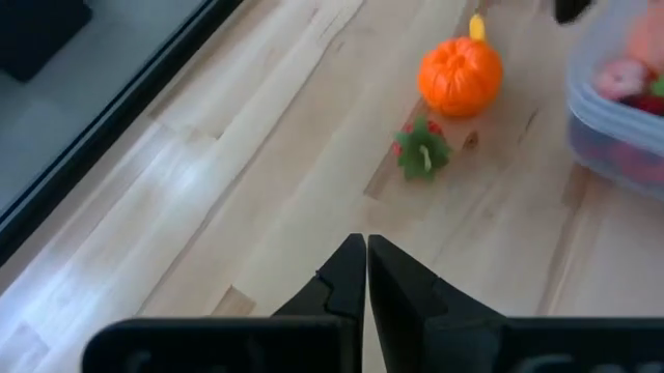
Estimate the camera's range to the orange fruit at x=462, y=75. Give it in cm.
Depth: 20.9 cm.
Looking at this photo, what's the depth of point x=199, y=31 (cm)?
33.5 cm, roughly.
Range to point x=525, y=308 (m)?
Maybe 0.178 m.
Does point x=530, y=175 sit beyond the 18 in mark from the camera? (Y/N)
N
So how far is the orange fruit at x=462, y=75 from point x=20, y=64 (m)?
Straight line: 2.573 m.
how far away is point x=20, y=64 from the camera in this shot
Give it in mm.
Looks like 1878 mm.
